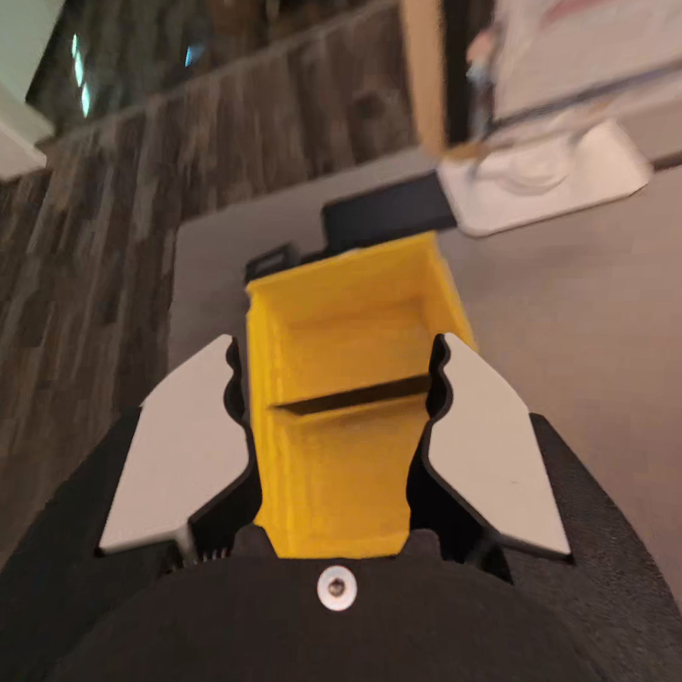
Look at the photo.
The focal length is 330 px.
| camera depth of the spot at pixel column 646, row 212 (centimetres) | 40.9 |
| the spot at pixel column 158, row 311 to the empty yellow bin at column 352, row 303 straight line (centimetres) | 144.8 |
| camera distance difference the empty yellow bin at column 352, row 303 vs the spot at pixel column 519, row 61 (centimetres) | 12.7 |
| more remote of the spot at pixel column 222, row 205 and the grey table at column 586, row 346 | spot at pixel column 222, row 205 |
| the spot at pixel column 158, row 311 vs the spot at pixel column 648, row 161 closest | spot at pixel column 648, row 161 |
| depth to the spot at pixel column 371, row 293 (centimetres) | 41.1 |
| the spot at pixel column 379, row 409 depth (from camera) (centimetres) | 38.6 |
